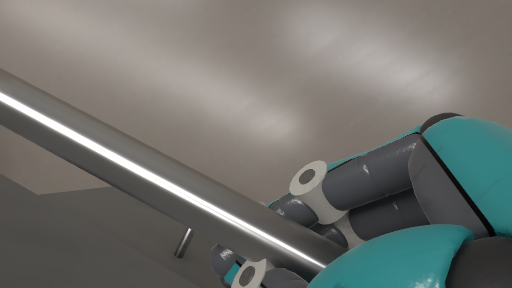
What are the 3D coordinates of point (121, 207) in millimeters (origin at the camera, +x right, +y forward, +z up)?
(-155, 540, -73)

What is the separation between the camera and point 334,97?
2.004ft

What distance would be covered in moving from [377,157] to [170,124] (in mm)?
574

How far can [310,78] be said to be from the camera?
61.7 cm

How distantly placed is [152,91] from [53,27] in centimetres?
18.1

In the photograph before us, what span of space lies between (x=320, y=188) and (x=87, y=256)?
8.2cm

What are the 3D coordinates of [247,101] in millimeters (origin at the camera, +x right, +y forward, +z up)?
(-11, 630, 57)

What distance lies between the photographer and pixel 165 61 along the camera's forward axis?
651mm

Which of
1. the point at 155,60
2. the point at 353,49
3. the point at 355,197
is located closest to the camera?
the point at 355,197

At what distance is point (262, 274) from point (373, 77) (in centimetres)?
54.4

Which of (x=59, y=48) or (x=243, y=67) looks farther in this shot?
(x=59, y=48)

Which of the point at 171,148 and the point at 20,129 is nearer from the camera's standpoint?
the point at 20,129

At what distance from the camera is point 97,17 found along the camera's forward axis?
671 mm

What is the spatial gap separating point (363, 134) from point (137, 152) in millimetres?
528

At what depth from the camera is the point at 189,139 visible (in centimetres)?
64.2

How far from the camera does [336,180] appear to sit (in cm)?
9.7

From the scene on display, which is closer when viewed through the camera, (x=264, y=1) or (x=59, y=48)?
(x=264, y=1)

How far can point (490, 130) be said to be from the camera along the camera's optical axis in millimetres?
75

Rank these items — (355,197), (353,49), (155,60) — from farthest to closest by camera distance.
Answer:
(155,60) > (353,49) > (355,197)

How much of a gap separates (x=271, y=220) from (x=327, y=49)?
544 mm

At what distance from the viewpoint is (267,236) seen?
9.5 cm

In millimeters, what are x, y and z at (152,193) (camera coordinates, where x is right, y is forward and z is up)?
(-22, 100, -11)

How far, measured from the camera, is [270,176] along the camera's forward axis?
2.039 feet
